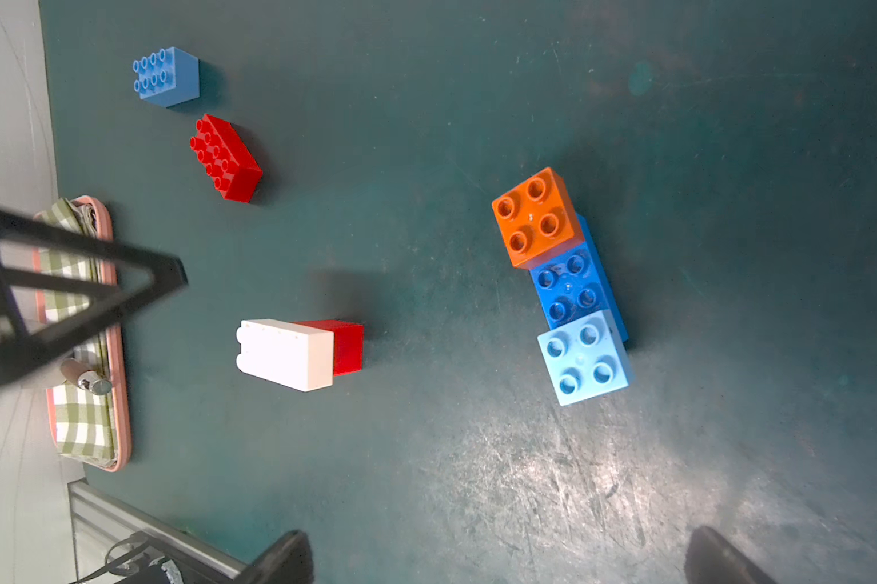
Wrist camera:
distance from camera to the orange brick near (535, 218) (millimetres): 176
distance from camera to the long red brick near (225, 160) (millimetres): 311
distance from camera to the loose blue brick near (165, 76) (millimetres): 344
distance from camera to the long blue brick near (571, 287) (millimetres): 189
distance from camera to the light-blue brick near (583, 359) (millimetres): 169
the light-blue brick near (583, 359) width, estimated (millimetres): 33
